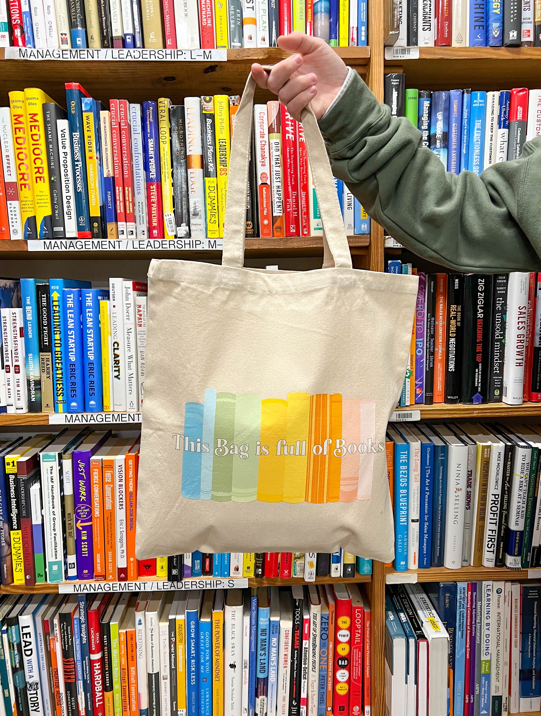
Which is closer to the camera if you compare the canvas tote bag and the white book spine @ (198, 162)? -> the canvas tote bag
Determine whether the canvas tote bag is narrower than 20 centimetres. Write 1 for yes and 0 for no. -> 0
Tell me if the blue book spine @ (79, 158) is wider than 1.2 centimetres. Write 1 for yes and 0 for no. -> 1
